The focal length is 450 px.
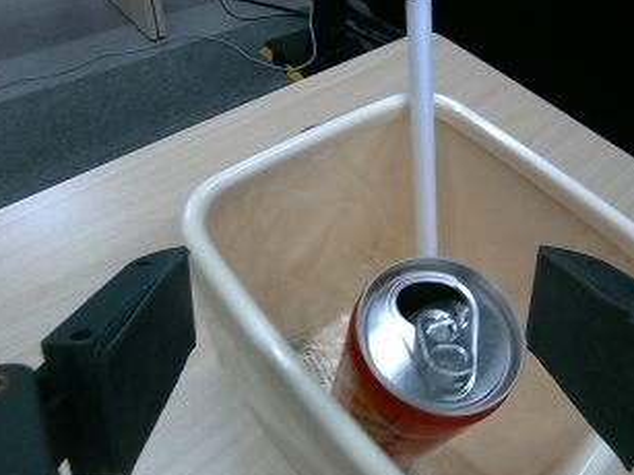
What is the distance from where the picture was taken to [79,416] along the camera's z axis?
6.6 cm

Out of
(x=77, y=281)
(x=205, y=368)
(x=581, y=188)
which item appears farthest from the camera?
(x=77, y=281)

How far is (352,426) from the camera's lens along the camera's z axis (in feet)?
0.41

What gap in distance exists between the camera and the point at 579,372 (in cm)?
8.0

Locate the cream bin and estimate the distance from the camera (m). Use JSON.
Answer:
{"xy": [230, 273], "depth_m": 0.147}

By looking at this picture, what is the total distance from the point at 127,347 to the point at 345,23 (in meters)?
1.63

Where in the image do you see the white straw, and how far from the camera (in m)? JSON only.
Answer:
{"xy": [420, 118], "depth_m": 0.207}

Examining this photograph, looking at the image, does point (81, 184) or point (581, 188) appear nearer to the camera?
point (581, 188)

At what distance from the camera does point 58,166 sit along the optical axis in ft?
3.97

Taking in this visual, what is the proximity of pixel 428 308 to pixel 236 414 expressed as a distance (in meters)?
0.17

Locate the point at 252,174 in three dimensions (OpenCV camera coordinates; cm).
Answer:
(-2.5, -2.5, 17.9)

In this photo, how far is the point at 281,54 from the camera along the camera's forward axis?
1551 mm

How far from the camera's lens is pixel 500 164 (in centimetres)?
21.7

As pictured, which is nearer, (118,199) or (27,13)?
(118,199)

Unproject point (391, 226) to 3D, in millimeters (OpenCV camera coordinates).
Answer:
(48, -7, 291)

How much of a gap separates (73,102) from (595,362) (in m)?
1.56

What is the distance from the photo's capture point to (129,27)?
1613 mm

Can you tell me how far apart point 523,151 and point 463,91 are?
0.30 m

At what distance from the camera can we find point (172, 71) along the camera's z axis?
1.50 meters
